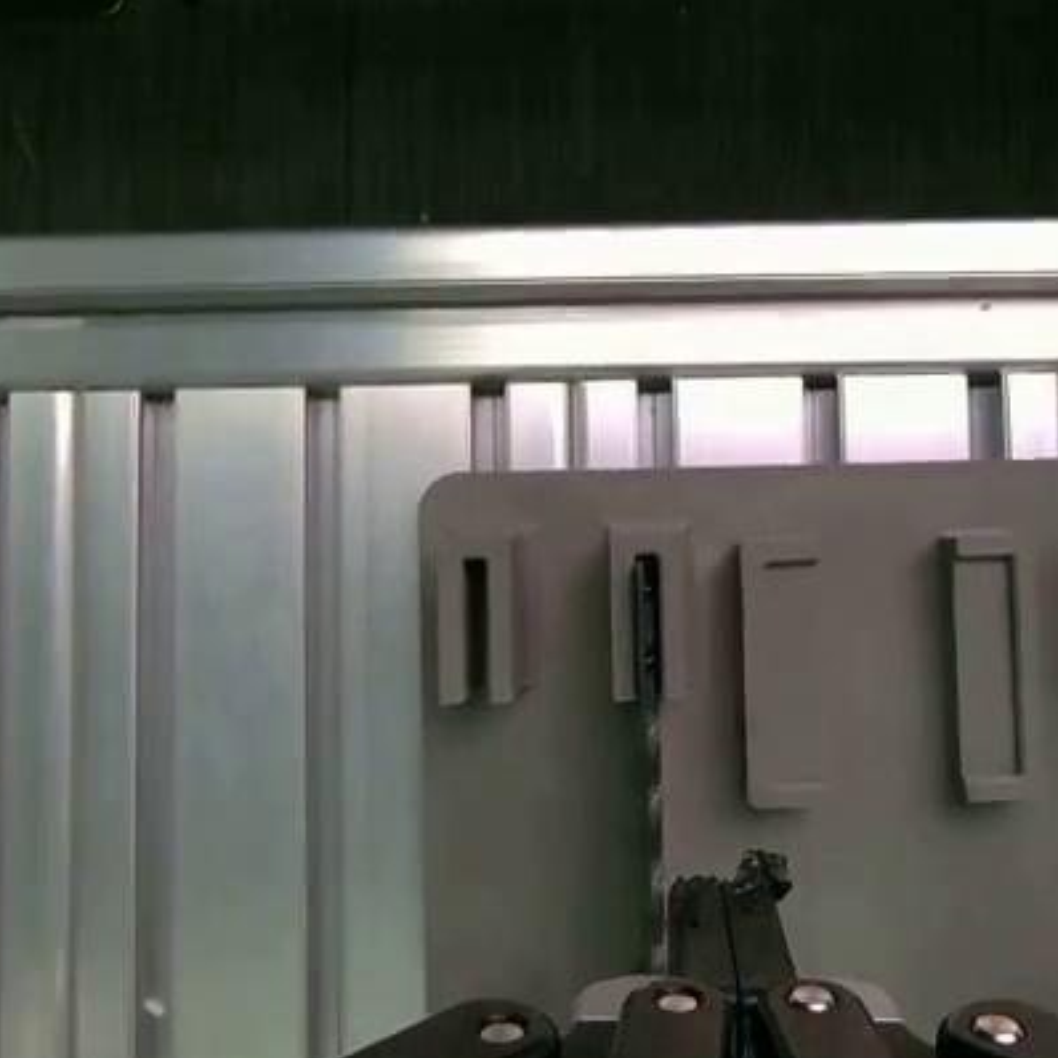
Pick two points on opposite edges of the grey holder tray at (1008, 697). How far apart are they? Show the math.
Actual size ≈ 12.8 cm
Opposite edges: (916, 466), (926, 1027)
Size in the image = √((926 - 916)² + (1027 - 466)²) = 561 px
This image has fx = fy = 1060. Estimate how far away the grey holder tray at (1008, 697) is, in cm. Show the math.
Depth = focal length × actual size / size in the image = 1060 × 12.8 / 561 = 24.2 cm
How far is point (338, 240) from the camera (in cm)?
25.2
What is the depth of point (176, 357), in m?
0.251
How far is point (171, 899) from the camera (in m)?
0.243
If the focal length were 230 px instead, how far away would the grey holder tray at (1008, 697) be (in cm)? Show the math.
Depth = focal length × actual size / size in the image = 230 × 12.8 / 561 = 5.2 cm
